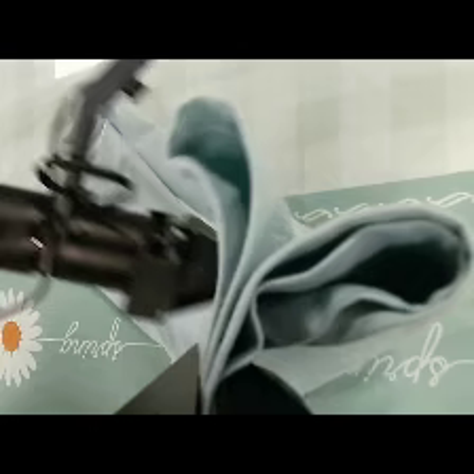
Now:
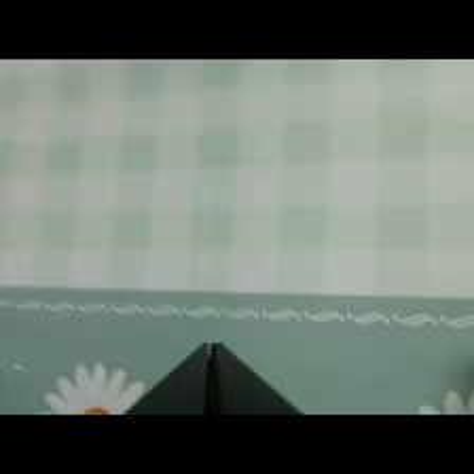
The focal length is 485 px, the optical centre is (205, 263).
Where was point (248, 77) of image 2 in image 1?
out of view
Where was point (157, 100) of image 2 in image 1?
out of view
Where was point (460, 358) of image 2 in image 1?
out of view
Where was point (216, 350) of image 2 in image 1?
on the gripper
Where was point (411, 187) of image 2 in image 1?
out of view
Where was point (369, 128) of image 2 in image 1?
out of view
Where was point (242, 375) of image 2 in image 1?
on the gripper
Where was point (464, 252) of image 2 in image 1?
out of view
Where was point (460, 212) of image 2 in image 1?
out of view
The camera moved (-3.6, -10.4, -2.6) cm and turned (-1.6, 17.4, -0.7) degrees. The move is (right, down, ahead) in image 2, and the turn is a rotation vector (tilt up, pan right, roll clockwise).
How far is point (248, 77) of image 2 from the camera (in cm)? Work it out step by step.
Match in image 1: out of view, so can't triangulate
Depth by eye ~ 45.6 cm
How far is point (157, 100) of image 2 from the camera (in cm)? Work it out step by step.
Match in image 1: out of view, so can't triangulate
Depth by eye ~ 48.1 cm
